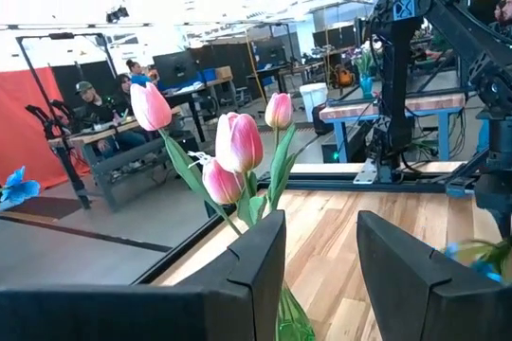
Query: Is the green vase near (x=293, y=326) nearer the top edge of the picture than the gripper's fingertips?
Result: no
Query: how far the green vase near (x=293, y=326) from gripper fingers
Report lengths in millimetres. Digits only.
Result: 311
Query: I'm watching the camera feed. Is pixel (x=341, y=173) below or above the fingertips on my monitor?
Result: above
